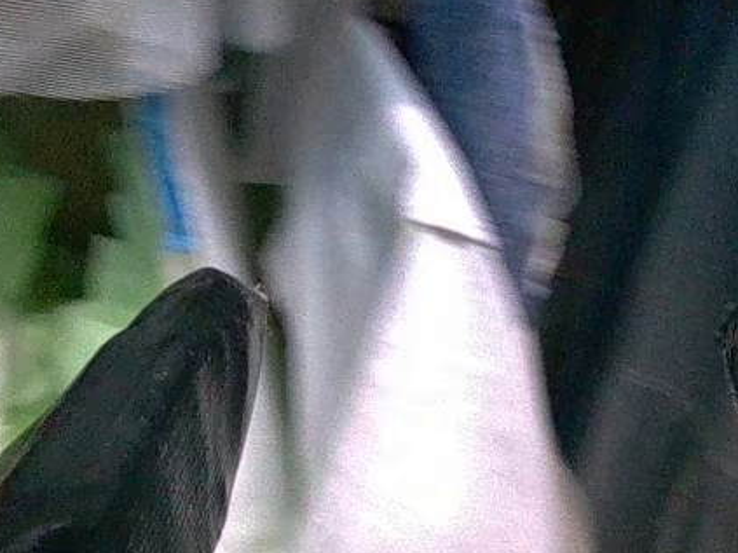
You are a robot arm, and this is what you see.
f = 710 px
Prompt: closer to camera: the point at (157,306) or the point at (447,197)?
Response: point at (157,306)

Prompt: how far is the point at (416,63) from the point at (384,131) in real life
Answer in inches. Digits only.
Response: 0.9

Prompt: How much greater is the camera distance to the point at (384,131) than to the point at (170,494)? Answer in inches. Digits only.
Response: 6.5

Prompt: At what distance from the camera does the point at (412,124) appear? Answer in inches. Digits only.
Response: 8.6

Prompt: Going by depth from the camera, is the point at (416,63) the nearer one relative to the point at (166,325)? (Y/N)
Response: N

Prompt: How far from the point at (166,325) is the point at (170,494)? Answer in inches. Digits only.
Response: 0.7

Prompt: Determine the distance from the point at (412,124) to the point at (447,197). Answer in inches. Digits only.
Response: 1.2

